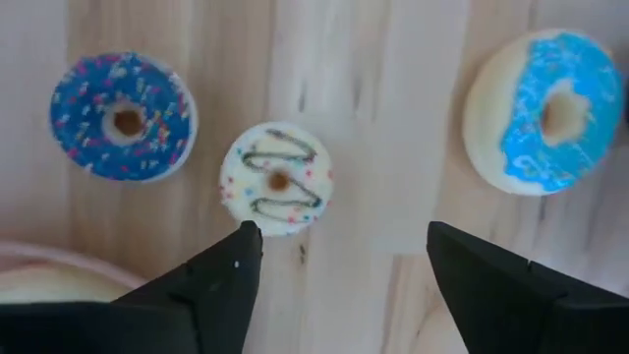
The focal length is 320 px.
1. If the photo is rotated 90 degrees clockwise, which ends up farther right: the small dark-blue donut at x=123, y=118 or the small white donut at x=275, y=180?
the small dark-blue donut
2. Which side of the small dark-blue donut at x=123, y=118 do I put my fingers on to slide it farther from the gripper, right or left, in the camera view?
right
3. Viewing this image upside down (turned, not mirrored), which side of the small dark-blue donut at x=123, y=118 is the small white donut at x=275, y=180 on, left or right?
left
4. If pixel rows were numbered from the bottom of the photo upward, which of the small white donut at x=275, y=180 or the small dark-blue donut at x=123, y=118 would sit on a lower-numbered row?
the small white donut
